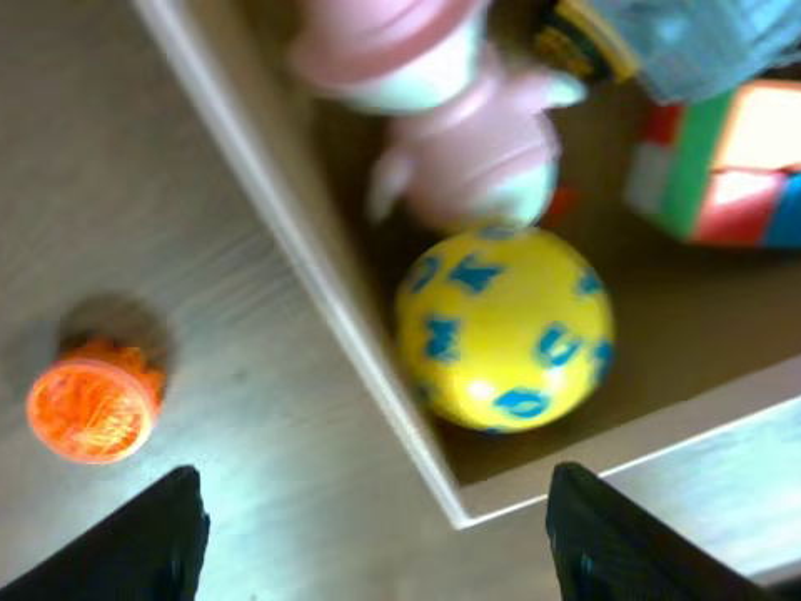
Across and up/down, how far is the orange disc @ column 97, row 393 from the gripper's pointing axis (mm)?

120 mm to the left and 63 mm down

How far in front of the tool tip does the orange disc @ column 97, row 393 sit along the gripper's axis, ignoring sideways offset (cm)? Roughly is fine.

Approx. 12 cm

